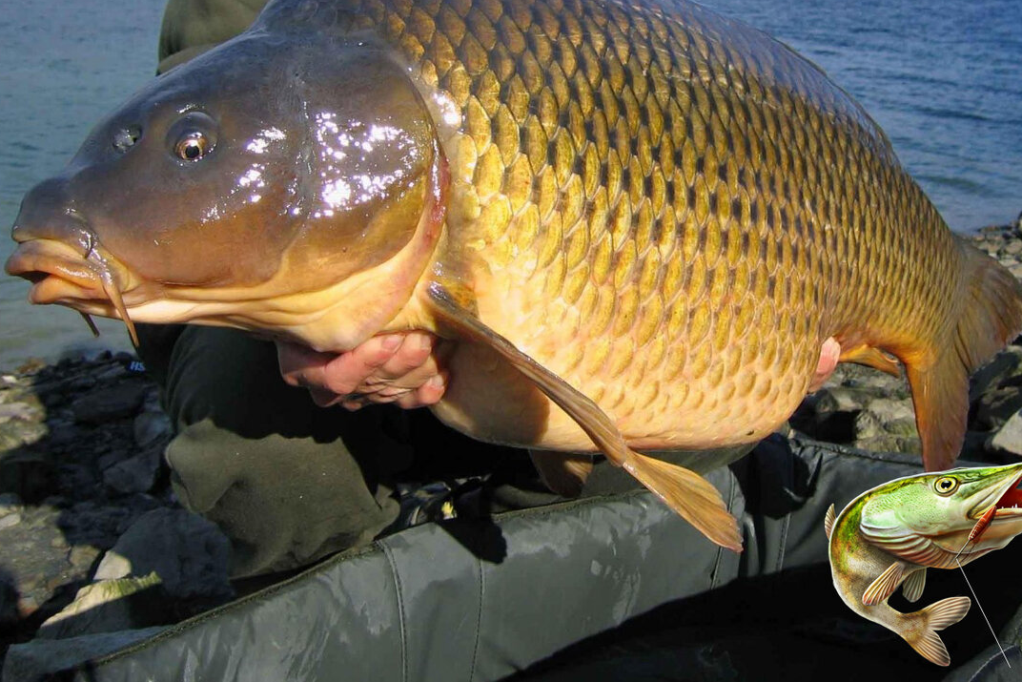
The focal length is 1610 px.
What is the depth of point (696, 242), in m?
1.37
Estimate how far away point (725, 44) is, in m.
1.48
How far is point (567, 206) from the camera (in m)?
1.29
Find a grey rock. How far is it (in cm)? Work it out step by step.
Position in the image: (173, 554)
Endpoints: (113, 546), (228, 562)
Size in the image = √((228 - 113)² + (562 - 546)²) = 116 px
True size ≈ 14.0 cm
Distance = focal length × true size / size in the image = 1610 × 14.0 / 116 = 194.3 cm
